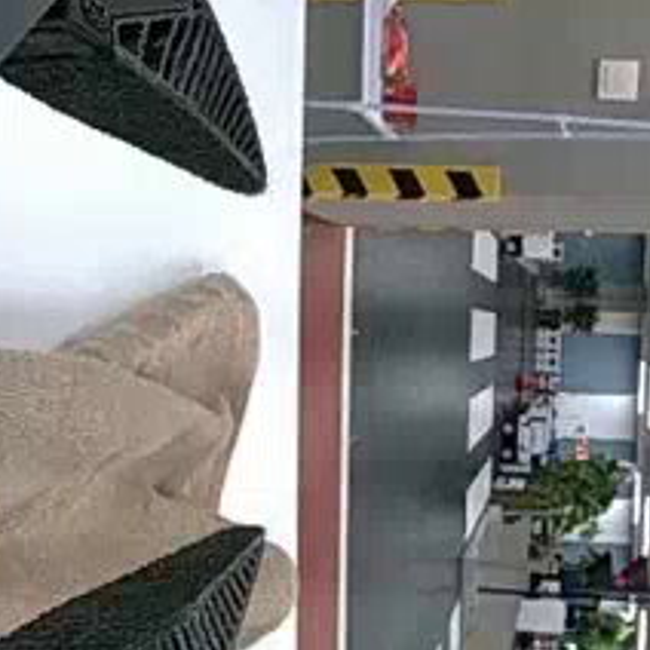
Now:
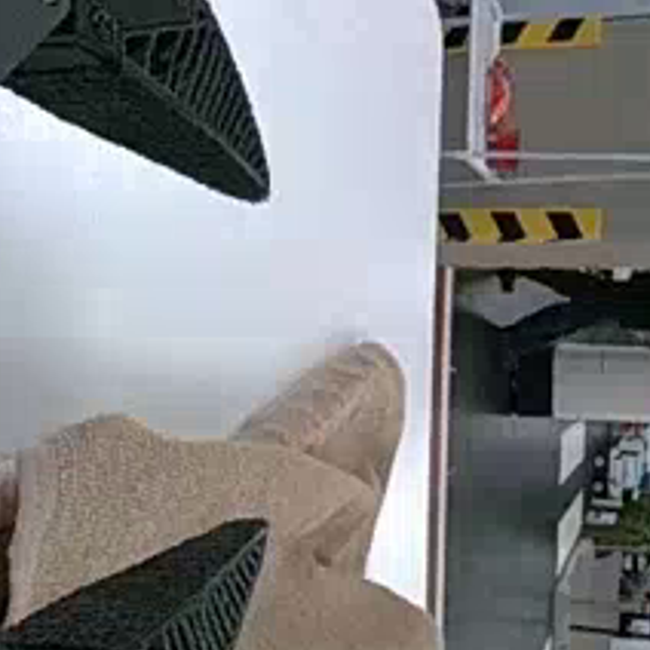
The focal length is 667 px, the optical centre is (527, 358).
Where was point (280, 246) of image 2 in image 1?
[106, 160]
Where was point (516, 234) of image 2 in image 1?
[415, 192]
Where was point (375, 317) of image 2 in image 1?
[232, 254]
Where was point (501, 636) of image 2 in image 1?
[408, 600]
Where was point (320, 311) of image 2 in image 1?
[159, 234]
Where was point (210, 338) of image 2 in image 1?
[15, 249]
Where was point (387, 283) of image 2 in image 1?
[243, 214]
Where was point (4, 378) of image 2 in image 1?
out of view
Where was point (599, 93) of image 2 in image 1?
[499, 50]
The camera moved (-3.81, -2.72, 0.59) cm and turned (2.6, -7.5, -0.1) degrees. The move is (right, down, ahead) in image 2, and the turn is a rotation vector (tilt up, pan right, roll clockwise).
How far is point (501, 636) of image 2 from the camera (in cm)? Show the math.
Match in image 1: (408, 600)
Lens distortion: small
With the camera's turn undone = (408, 600) rotated by (-2.6, 7.5, 0.1) degrees = (495, 631)
Shift in x = 495 - 501 = -6 px, too small to triangulate
Depth: about 441.2 cm
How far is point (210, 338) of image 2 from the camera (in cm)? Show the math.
Match in image 1: (15, 249)
Lens distortion: too large to triangulate
Depth: about 34.0 cm
